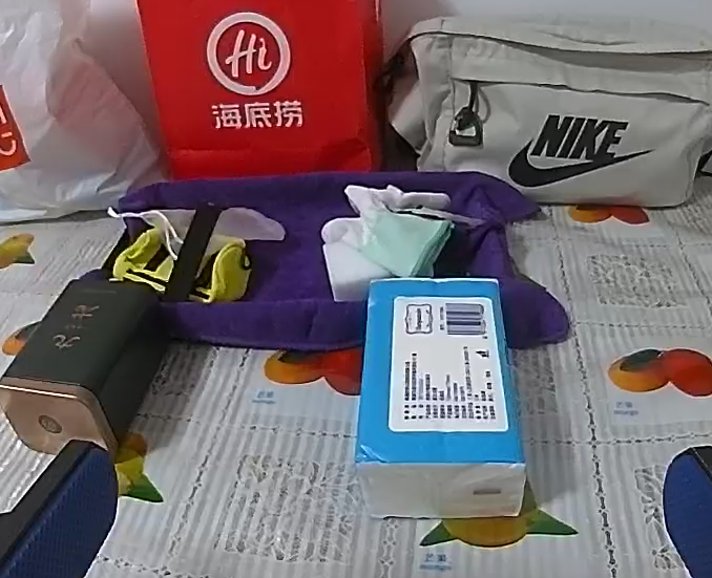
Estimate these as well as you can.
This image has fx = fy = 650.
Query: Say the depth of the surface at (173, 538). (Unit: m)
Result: roughly 0.350 metres
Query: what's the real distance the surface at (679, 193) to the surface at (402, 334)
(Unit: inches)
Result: roughly 15.5 inches
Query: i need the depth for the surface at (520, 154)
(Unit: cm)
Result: roughly 59.7 centimetres
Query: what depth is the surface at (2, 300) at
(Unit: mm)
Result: roughly 556 millimetres
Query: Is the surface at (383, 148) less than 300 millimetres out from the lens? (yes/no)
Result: no
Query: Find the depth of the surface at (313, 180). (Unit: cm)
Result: roughly 62.8 centimetres
